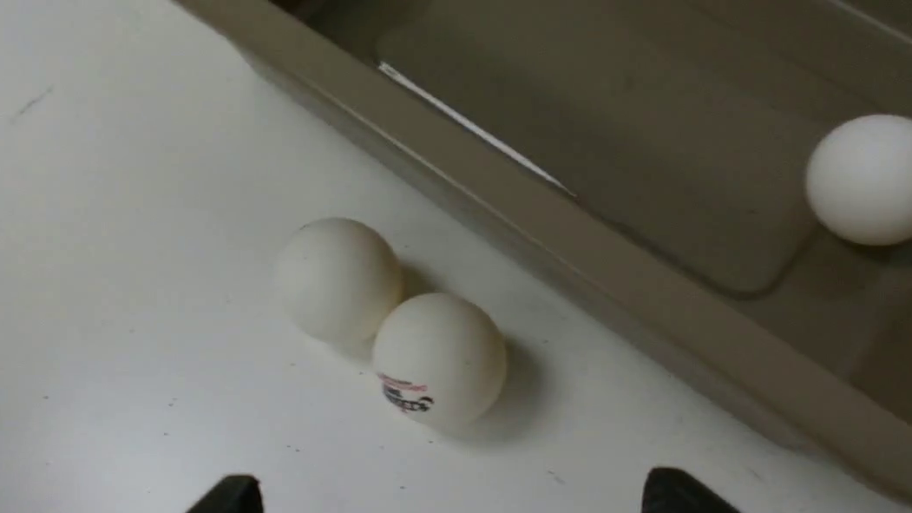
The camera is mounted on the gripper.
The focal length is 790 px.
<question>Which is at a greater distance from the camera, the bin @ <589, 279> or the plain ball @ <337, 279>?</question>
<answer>plain ball</answer>
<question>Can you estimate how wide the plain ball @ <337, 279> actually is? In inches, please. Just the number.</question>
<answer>1.5</answer>
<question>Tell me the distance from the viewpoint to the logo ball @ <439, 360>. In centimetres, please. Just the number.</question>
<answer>22.3</answer>
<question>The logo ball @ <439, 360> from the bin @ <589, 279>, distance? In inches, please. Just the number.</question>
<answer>2.5</answer>
